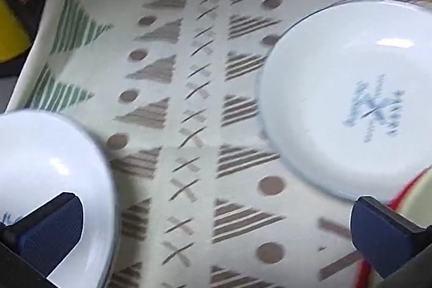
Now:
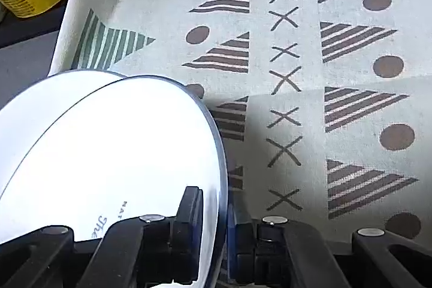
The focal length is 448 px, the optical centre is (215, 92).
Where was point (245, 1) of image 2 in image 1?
[170, 73]
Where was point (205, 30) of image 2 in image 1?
[135, 92]
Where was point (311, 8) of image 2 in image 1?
[220, 83]
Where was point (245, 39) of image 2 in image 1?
[166, 102]
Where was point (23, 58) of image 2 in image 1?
out of view
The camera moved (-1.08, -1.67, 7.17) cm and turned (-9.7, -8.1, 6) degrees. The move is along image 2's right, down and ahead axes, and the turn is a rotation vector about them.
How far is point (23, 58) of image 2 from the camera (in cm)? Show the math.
Same point in image 1: out of view, so can't triangulate
Estimated depth ~ 37.3 cm
